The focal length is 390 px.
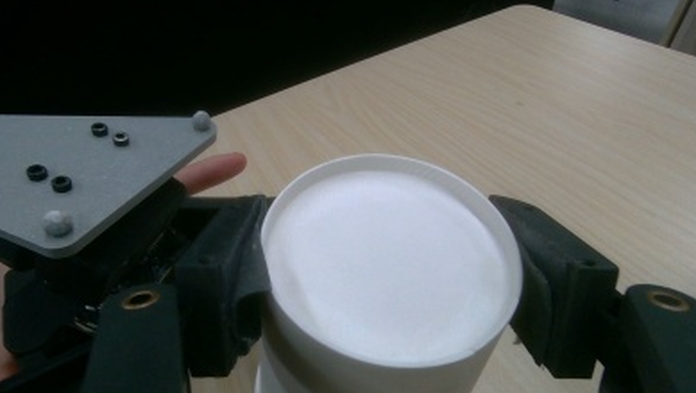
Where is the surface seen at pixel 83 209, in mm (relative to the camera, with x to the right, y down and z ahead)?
(-73, 4, 105)

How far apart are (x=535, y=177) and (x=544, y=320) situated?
0.275 metres

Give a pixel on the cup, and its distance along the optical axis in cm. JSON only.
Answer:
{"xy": [390, 256], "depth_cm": 8.2}

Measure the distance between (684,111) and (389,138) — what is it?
0.887 ft

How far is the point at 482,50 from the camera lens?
47.6 centimetres

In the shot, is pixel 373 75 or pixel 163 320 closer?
pixel 163 320

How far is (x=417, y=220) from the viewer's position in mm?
88

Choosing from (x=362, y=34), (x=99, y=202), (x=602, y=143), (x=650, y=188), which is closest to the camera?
(x=99, y=202)

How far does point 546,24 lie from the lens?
0.509 metres

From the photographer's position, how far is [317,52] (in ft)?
2.711

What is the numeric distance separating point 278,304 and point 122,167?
80mm

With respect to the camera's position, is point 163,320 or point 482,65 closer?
point 163,320

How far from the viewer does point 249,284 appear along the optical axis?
7.2 centimetres

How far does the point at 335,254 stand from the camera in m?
0.082

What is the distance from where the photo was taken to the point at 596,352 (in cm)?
7.3

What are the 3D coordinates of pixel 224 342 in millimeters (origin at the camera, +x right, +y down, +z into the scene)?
(-22, 26, 69)

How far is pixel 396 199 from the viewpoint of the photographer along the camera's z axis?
9.1 centimetres

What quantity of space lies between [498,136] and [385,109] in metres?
0.116
